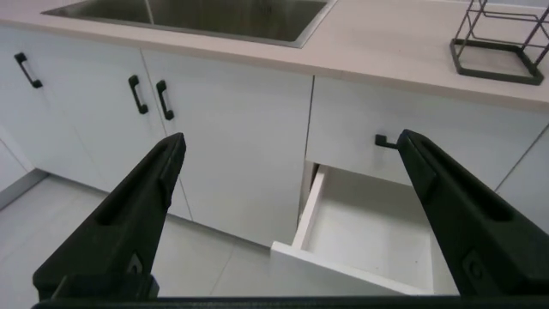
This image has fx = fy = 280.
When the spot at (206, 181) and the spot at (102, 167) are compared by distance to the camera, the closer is the spot at (206, 181).
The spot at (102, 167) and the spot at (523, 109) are 1107 mm apart.
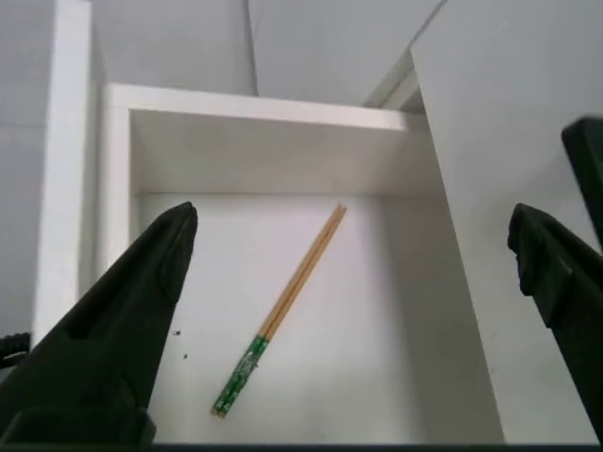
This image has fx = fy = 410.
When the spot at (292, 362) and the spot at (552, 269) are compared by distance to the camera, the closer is the spot at (552, 269).
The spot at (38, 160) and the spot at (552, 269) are 791 mm apart.
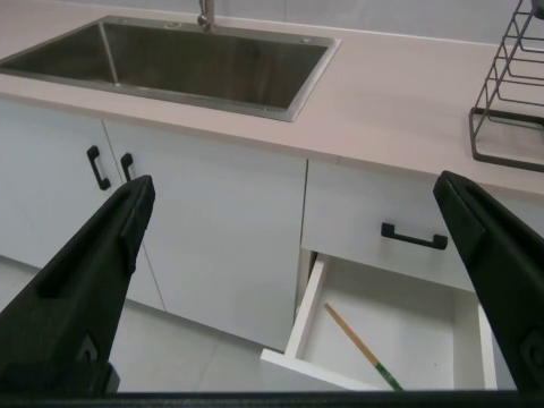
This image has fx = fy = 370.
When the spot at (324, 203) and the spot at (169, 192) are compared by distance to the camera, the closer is the spot at (324, 203).
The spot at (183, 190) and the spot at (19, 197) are 503 mm apart.
